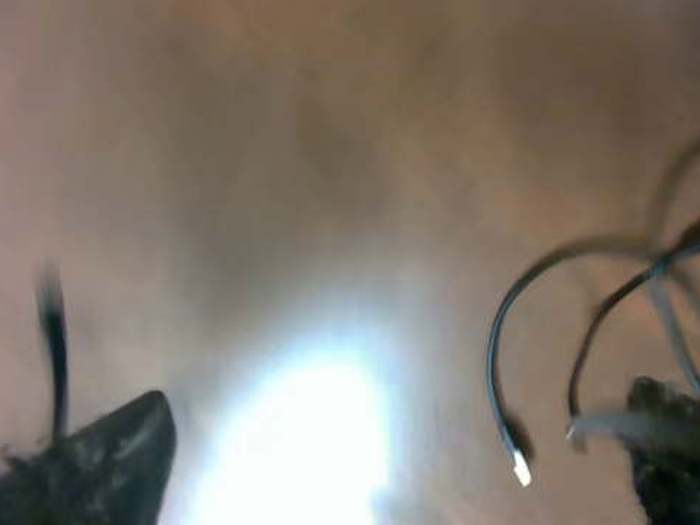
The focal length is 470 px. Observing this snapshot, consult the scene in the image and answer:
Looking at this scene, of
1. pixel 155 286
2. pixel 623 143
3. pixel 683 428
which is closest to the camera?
pixel 683 428

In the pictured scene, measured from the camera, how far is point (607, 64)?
0.280 meters

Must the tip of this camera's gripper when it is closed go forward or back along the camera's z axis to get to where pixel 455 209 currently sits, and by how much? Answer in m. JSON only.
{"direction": "forward", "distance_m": 0.208}

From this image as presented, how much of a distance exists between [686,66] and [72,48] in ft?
1.347

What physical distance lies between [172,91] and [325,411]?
24.6 centimetres

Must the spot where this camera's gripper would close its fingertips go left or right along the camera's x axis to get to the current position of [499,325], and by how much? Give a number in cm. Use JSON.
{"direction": "right", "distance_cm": 9.1}

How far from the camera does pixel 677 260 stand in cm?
27.9

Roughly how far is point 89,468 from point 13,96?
15.01 inches

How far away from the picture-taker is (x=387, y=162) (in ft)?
1.016

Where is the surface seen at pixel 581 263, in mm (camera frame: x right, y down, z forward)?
(147, 0, 290)

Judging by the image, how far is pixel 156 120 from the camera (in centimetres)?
33.9

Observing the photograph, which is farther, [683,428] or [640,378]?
[640,378]

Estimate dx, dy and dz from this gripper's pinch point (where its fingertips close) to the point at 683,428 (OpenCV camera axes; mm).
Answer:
(49, -7, -20)

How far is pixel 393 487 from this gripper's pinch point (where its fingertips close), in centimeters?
25.8

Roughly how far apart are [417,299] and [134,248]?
0.204 m

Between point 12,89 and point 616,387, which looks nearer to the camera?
point 616,387

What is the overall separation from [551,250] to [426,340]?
10.0cm

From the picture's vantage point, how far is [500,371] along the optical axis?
0.303m

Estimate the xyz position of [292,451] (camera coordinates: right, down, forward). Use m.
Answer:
(-0.039, 0.132, 0.334)

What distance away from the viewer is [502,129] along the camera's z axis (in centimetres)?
29.5

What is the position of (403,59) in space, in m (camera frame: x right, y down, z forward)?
(0.035, -0.132, 0.304)

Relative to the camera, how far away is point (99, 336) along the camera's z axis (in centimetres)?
35.7

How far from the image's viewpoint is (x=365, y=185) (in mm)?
313

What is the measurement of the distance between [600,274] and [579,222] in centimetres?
3.6

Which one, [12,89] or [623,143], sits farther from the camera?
[12,89]

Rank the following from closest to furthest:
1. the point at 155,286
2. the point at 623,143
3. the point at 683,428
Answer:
the point at 683,428 → the point at 623,143 → the point at 155,286

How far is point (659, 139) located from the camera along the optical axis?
277 mm
